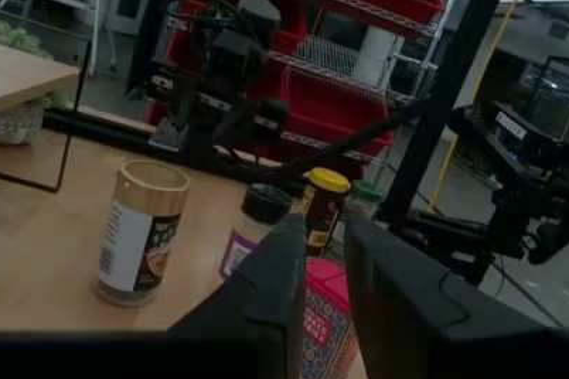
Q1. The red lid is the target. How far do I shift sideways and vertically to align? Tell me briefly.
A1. Move 2.4 centimeters to the right and 16.5 centimeters down.

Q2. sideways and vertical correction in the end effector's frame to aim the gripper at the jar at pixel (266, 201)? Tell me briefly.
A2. Go 2.6 centimeters to the left and 12.2 centimeters down.

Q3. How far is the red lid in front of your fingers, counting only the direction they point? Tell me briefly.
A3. About 22.5 centimeters.

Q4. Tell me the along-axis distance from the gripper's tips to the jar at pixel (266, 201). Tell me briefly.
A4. 27.3 centimeters or so.

